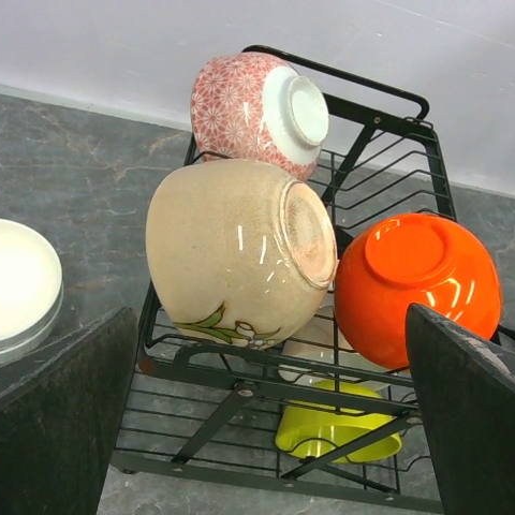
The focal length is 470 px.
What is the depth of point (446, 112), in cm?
72.1
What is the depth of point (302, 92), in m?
0.32
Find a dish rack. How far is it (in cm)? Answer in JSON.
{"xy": [200, 397], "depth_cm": 46.6}
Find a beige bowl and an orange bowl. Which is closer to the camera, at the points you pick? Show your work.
Beige bowl: at (240, 251), depth ≈ 22.0 cm
Orange bowl: at (414, 262), depth ≈ 27.3 cm
Comparison: 22.0 < 27.3
Closer: beige bowl
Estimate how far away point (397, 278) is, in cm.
26.8
